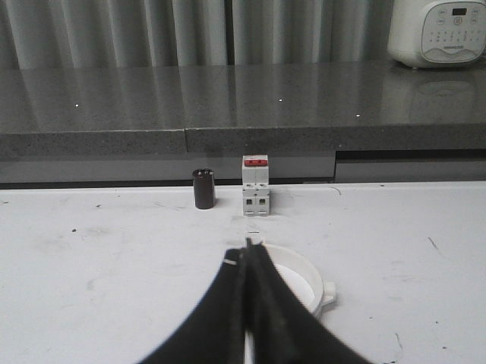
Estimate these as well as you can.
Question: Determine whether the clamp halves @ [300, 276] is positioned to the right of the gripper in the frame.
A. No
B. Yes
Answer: B. Yes

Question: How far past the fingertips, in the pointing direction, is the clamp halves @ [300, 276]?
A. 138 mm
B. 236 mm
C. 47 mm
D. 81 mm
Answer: B. 236 mm

